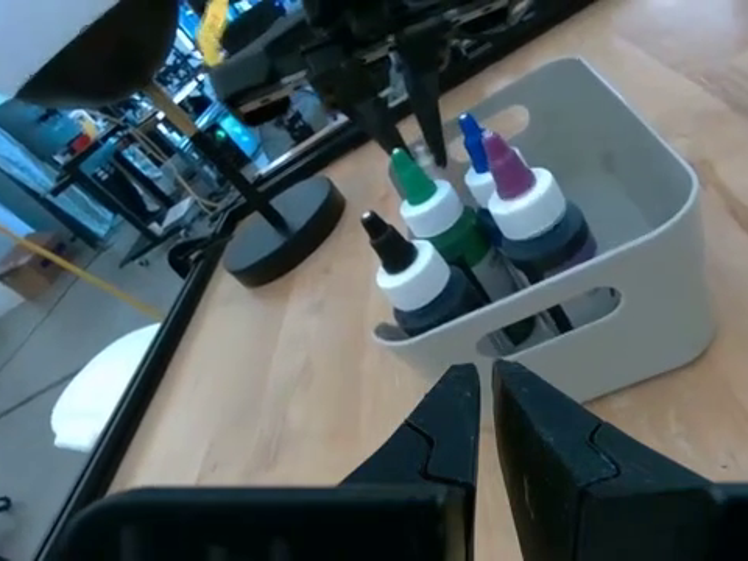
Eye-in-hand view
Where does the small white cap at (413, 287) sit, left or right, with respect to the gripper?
left
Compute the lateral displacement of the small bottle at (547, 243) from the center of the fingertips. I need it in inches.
1.4in to the right
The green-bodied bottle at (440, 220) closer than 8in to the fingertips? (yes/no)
yes
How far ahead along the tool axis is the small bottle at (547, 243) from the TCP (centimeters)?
around 10.1cm
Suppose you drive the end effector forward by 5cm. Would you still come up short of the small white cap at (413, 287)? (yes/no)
yes
